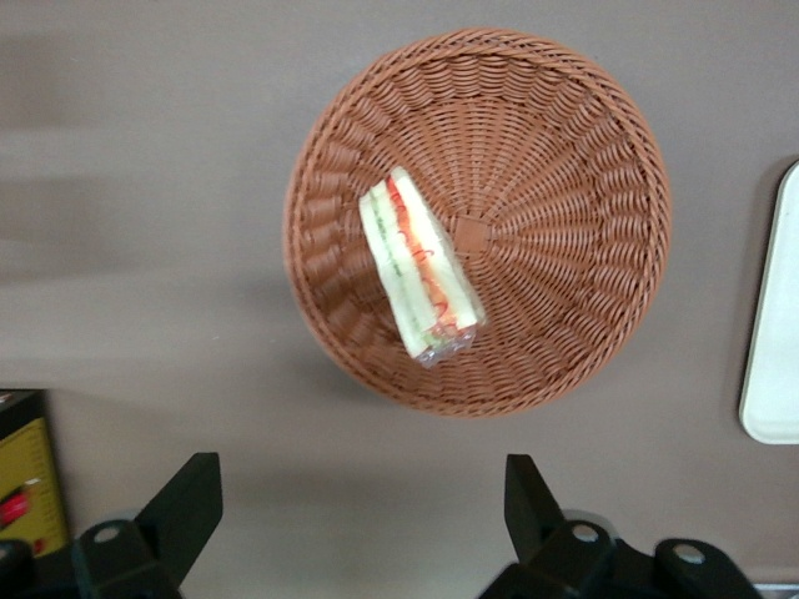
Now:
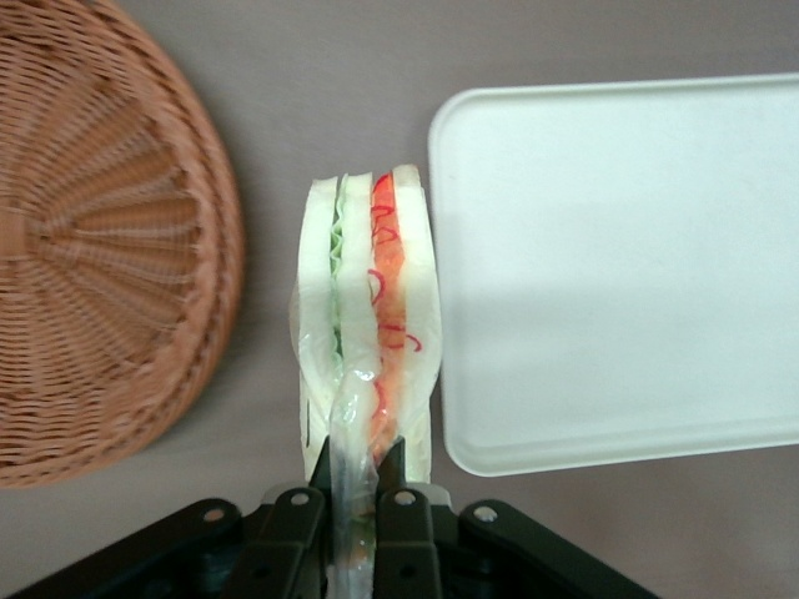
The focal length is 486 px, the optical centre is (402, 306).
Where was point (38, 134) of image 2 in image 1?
[508, 166]
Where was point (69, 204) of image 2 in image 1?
[516, 217]
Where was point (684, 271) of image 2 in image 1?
out of view
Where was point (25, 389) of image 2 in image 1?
hidden
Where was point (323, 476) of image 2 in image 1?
on the gripper
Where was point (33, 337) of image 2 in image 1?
hidden
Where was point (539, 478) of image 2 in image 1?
out of view
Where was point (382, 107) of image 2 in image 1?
[747, 157]
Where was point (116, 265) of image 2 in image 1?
[539, 264]
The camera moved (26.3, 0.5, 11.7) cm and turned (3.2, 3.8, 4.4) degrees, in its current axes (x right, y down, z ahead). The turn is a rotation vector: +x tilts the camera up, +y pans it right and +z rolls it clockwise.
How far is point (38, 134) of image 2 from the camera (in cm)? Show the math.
Match in image 1: (508, 166)
Lens distortion: small
With the camera's turn undone = (508, 166) rotated by (-3.2, -3.8, -4.4) degrees = (464, 190)
Disparity in x = 464 - 38 = 426 px
Pixels from centre = 464 - 402 = 62 px
Depth = (focal length × move right - pixels from centre × move ahead) / disparity = (486 × 26.3 - 62 × 11.7) / 426 = (12781.8 - 725.4) / 426 = 12056.4 / 426 = 28.3 cm
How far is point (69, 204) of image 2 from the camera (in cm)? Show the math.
Match in image 1: (516, 217)
Lens distortion: small
With the camera's turn undone = (516, 217) rotated by (-3.2, -3.8, -4.4) degrees = (476, 239)
Disparity in x = 476 - 69 = 407 px
Pixels from centre = 476 - 402 = 74 px
Depth = (focal length × move right - pixels from centre × move ahead) / disparity = (486 × 26.3 - 74 × 11.7) / 407 = (12781.8 - 865.8) / 407 = 11916 / 407 = 29.3 cm
